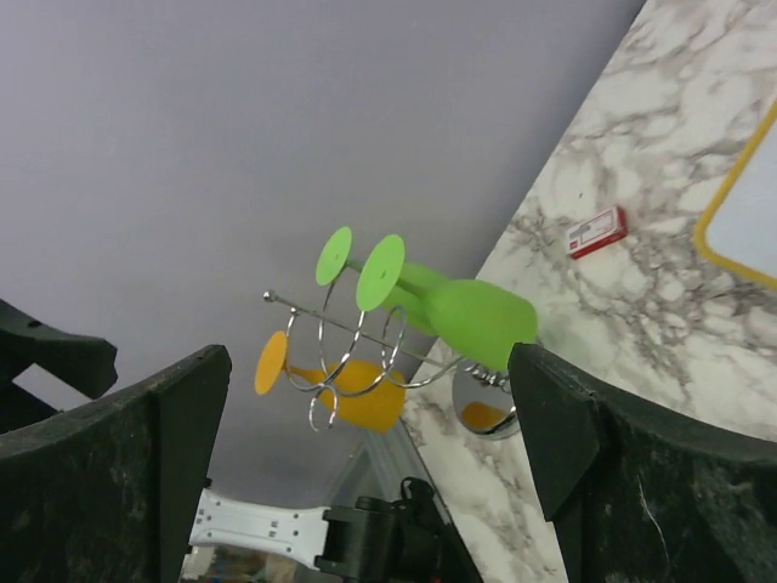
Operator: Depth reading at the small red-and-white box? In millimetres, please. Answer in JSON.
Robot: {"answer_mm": 537}
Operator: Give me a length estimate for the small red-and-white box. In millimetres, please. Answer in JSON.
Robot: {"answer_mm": 73}
